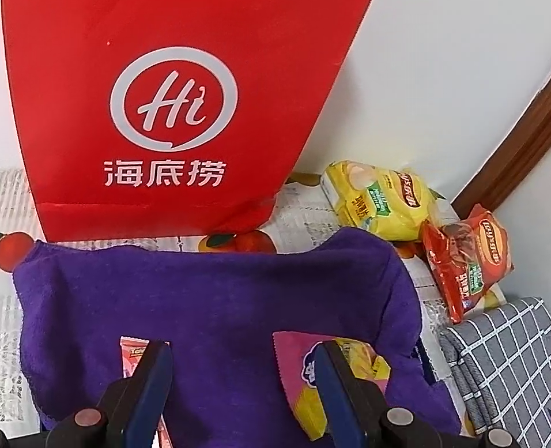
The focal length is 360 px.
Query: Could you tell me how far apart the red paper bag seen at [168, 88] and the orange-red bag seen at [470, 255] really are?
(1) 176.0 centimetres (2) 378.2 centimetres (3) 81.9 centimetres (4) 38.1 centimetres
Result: 4
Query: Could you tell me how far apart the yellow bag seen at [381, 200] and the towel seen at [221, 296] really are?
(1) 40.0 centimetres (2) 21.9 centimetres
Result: 2
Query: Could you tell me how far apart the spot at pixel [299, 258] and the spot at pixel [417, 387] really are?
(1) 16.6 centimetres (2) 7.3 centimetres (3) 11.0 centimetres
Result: 1
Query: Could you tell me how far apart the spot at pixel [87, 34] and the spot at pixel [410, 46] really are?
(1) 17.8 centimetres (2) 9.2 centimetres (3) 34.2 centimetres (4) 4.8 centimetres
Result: 3
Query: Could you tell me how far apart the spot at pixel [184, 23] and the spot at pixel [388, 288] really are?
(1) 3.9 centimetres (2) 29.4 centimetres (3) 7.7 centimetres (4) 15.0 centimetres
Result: 2
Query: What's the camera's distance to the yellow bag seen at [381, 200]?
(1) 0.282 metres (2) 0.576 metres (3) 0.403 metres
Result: 3
